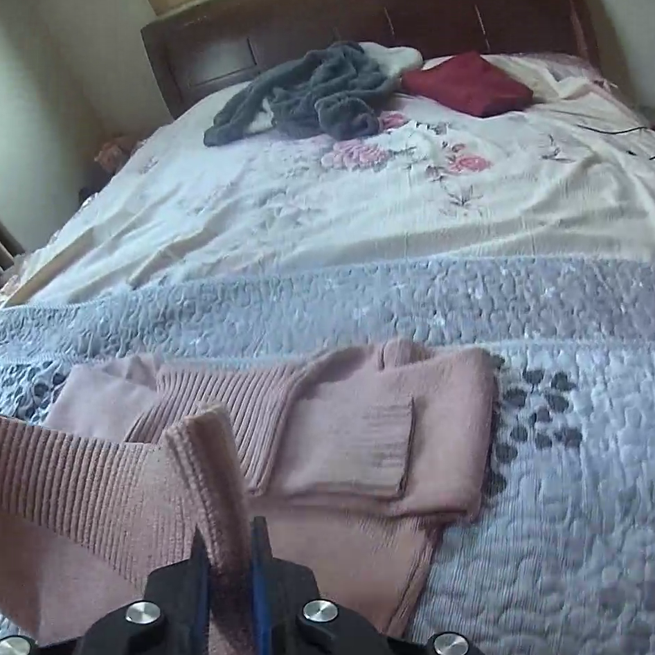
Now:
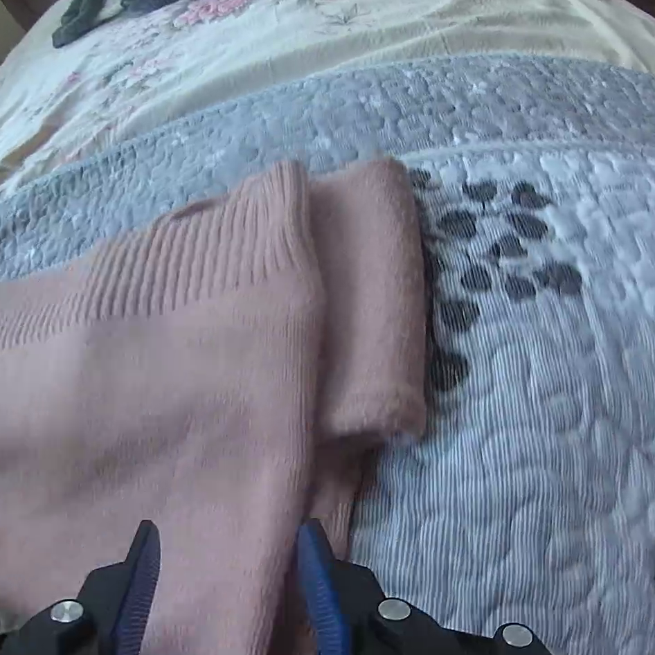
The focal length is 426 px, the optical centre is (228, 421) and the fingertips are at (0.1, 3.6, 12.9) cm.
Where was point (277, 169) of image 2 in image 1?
[407, 341]
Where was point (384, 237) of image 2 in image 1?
[472, 401]
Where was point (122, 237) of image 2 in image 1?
[286, 359]
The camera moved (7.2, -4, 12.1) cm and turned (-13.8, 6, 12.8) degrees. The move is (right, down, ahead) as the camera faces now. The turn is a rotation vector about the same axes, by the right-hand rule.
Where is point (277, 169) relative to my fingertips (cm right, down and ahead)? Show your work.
Same point in image 1: (407, 341)
Lens distortion: too large to triangulate
Depth ≈ 21.8 cm
Right of the camera ≈ 2.9 cm
Down from the camera ≈ -14.9 cm
Offset = (right, down, depth) - fingertips = (2.9, -14.9, 21.8) - (0.1, 3.6, 12.9) = (2.8, -18.5, 8.9) cm
Between the fingers? no
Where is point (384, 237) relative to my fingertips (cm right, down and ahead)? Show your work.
Same point in image 1: (472, 401)
Lens distortion: too large to triangulate
Depth ≈ 17.1 cm
Right of the camera ≈ 7.1 cm
Down from the camera ≈ -8.3 cm
Offset = (right, down, depth) - fingertips = (7.1, -8.3, 17.1) - (0.1, 3.6, 12.9) = (7.0, -11.9, 4.2) cm
Between the fingers? no
